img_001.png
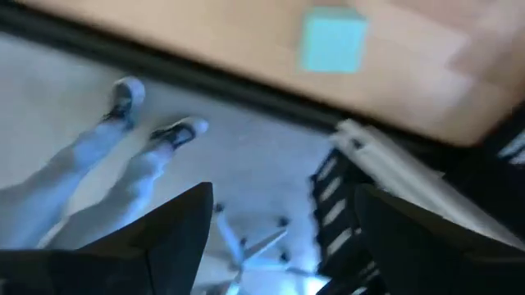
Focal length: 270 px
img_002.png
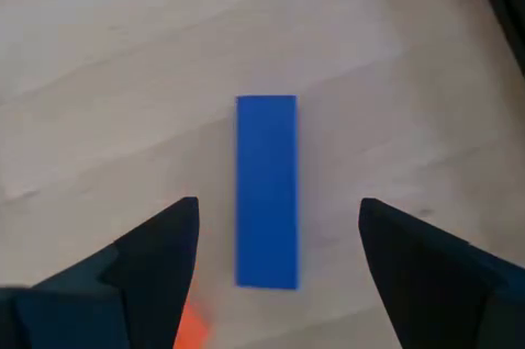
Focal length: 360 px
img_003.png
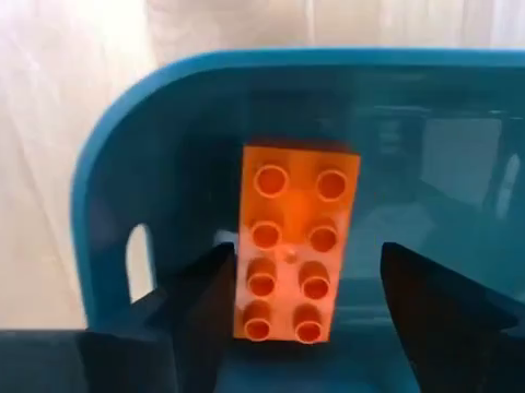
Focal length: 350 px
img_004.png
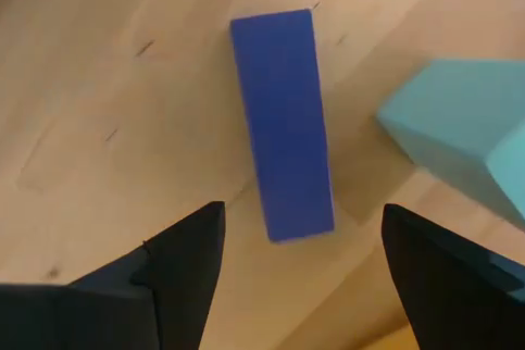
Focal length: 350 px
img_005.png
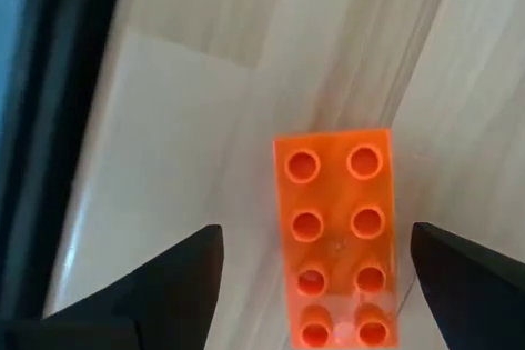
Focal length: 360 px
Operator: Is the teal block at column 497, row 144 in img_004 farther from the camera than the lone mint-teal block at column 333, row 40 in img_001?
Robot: No
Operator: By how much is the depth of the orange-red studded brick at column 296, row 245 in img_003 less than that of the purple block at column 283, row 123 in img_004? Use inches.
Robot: 0.8
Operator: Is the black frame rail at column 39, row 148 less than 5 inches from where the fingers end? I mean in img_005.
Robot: Yes
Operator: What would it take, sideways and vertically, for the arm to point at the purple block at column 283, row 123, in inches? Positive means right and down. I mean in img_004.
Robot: [-0.3, -1.0]
